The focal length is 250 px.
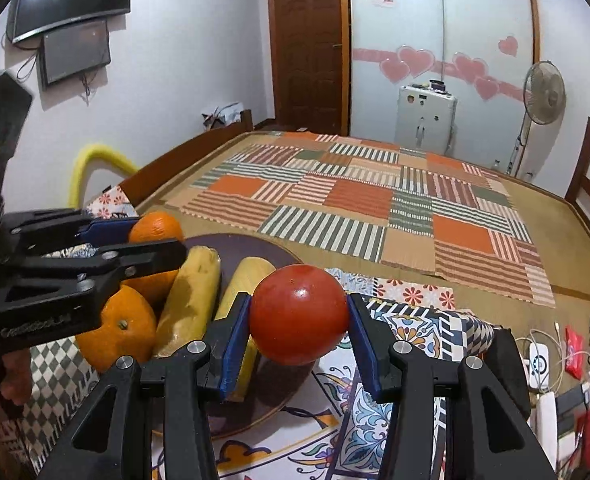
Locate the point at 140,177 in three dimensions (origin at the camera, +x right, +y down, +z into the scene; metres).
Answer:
(-0.521, -0.208, 0.704)

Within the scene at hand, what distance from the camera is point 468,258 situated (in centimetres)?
48.1

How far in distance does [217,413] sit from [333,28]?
272.6 cm

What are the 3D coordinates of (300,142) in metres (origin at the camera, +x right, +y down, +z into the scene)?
(0.026, -0.442, 1.072)

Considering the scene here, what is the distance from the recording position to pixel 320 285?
0.335 ft

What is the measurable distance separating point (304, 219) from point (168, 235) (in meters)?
0.50

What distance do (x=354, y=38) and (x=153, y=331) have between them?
2.05m

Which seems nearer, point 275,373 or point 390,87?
point 275,373

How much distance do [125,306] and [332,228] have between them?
0.50 metres

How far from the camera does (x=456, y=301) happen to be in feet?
1.31

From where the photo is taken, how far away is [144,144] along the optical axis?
1257 mm

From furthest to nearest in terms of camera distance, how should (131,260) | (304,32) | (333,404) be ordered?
(304,32)
(333,404)
(131,260)

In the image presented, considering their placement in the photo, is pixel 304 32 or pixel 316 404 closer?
pixel 316 404

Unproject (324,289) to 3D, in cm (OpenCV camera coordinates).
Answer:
(1.2, 2.0, 10.1)

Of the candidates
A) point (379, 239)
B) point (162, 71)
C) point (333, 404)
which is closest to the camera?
point (333, 404)

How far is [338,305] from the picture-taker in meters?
0.10

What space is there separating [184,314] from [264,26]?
293.3cm

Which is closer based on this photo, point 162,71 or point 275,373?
point 275,373

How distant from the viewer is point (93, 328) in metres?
0.06

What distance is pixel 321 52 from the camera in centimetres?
195.8

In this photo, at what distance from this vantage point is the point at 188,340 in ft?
0.45

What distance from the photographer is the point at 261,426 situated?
0.13 metres

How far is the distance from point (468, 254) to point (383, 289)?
0.26 metres
